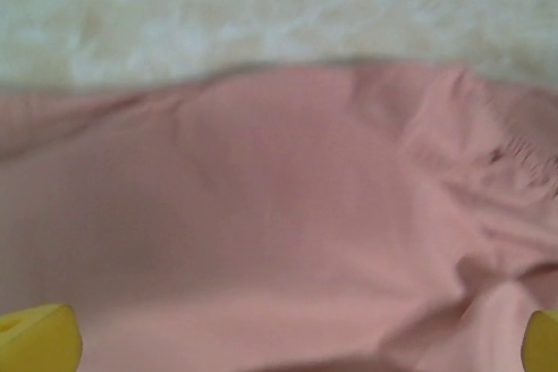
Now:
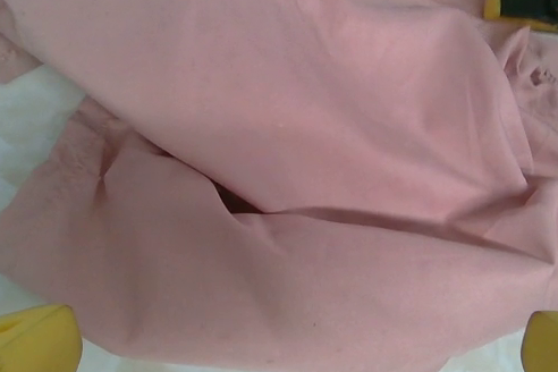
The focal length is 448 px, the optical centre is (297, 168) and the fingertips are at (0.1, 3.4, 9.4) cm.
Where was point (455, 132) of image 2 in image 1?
[379, 240]
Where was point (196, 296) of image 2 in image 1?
out of view
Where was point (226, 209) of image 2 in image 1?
out of view
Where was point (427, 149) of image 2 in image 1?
[346, 268]
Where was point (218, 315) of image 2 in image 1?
out of view
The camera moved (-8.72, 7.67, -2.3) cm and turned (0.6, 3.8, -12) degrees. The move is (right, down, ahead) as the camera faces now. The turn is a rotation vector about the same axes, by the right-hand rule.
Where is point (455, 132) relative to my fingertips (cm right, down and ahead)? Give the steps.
Same point in image 1: (379, 240)
Lens distortion: small
With the camera's turn undone = (379, 240) rotated by (-0.6, -3.8, 12) degrees = (332, 256)
Shift in y = 256 − 132 = 124 px
Pixels from centre = 256 − 168 = 88 px
Depth = (focal length × move down − pixels from centre × move ahead) ÷ shift = (448 × 7.67 − 88 × (-2.3)) ÷ 124 = (3436.16 − (-202.4)) ÷ 124 = 3638.56 ÷ 124 = 29.3 cm
Right of the camera = (x − centre x) × depth ÷ focal length = (455 − 297) × 29.3 ÷ 448 = 10.3 cm
Down from the camera = (y − centre y) × depth ÷ focal length = (132 − 168) × 29.3 ÷ 448 = -2.4 cm
Offset = (right, down, depth) − fingertips = (10.3, -2.4, 29.3) − (0.1, 3.4, 9.4) = (10.2, -5.8, 19.9) cm
Would the fingertips close on that exact spot? no
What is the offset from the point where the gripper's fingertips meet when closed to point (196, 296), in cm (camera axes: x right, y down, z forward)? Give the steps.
Same point in image 1: out of view, so can't triangulate
Depth ≈ 19.0 cm
Right of the camera = (x − centre x) × depth ÷ focal length = (196 − 297) × 19.0 ÷ 448 = -4.3 cm
Down from the camera = (y − centre y) × depth ÷ focal length = (296 − 168) × 19.0 ÷ 448 = 5.4 cm
Offset = (right, down, depth) − fingertips = (-4.3, 5.4, 19.0) − (0.1, 3.4, 9.4) = (-4.4, 2.0, 9.6) cm
Would the fingertips close on that exact spot? no
